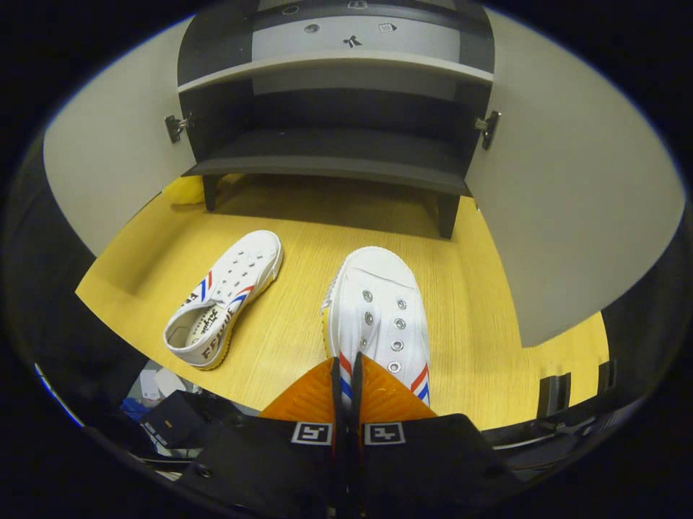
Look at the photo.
What's the 3D distance point <395, 322> to point <255, 365>, in inches? Roughly is fine. Answer: 7 inches
Where along the depth axis is point <395, 322>, counting from the camera, in inches? Roughly is fine. Answer: 7 inches
Check if point <473, 217> is closer to camera than point <255, 365>. Answer: nope
Which is the more faraway one, point <316, 357> or point <375, 378>? Answer: point <316, 357>
distance camera point <433, 196>
(Unit: inches) Roughly is fine. Answer: 18 inches
How far is point <473, 217> located from point <411, 182>, in inches? Roughly is fine. Answer: 9 inches
